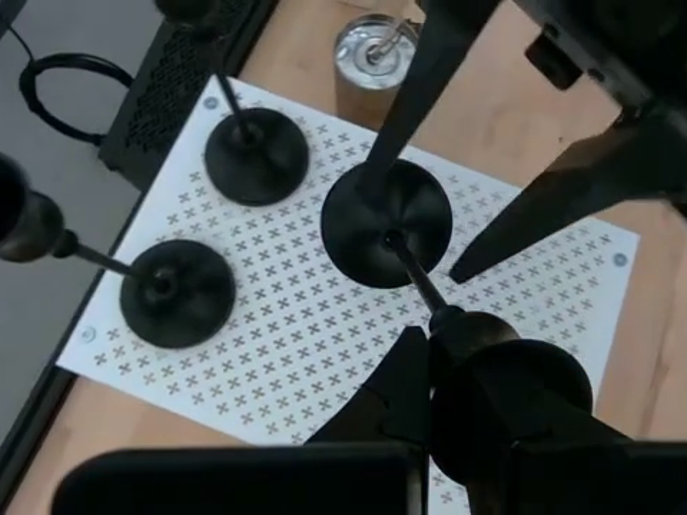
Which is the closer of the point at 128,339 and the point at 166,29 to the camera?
the point at 128,339

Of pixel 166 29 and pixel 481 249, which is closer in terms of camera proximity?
pixel 481 249

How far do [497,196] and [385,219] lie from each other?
0.17m

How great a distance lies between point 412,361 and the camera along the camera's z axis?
3.28 inches

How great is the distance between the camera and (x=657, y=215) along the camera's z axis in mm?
444

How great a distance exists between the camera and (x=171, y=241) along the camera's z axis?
0.30m

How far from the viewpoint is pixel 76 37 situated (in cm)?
150.2

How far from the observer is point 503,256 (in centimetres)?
14.2

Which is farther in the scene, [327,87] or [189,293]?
[327,87]

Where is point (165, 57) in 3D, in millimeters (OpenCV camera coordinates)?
(-300, -339, 817)

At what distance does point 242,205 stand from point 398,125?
0.19 metres

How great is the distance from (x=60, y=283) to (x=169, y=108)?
0.77 m

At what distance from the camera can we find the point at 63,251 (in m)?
0.18

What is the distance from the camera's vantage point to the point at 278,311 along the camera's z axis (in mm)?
297

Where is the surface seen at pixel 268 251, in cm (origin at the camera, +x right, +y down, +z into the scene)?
(-4.8, -0.4, 30.6)

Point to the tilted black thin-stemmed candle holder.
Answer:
(387, 228)

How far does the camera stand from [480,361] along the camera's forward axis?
8.1 cm

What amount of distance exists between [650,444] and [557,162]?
14.3cm
